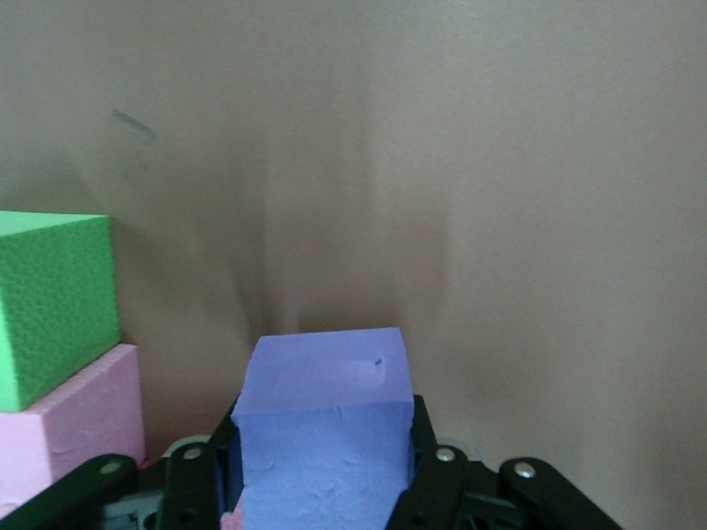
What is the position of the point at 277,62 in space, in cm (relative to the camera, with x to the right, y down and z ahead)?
(-3.1, -8.1, 16.7)

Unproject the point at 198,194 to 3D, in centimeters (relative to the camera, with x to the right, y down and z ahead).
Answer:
(-6.7, -3.2, 18.1)

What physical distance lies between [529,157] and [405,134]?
0.166ft

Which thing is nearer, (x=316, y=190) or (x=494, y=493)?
(x=494, y=493)

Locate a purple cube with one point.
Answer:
(323,430)

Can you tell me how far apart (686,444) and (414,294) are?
0.147 m

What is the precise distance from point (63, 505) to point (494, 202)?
166 mm

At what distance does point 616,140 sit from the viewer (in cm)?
16.8

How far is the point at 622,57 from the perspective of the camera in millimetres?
161

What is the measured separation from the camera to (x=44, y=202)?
184mm

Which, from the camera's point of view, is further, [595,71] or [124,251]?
[124,251]

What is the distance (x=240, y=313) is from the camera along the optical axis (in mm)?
192

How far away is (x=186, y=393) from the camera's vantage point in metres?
0.203

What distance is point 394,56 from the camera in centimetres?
16.5

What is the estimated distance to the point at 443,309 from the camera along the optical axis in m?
0.187

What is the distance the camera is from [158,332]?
0.644 feet

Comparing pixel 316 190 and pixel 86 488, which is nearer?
pixel 86 488

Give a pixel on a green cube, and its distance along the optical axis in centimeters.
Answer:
(50, 305), 15.3 centimeters

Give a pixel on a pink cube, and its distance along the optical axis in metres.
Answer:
(67, 425), 0.154 metres

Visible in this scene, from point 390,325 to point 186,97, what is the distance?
0.127 m
